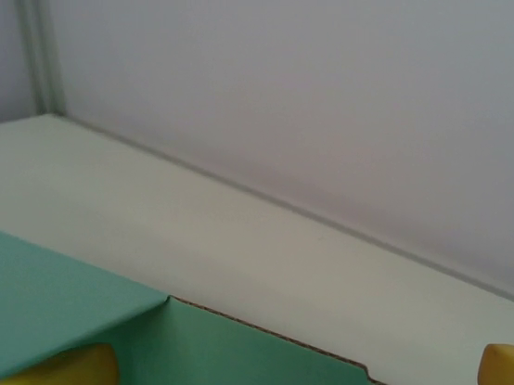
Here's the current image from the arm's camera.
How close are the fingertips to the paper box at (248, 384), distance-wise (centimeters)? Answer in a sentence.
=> It measures 1.6cm.
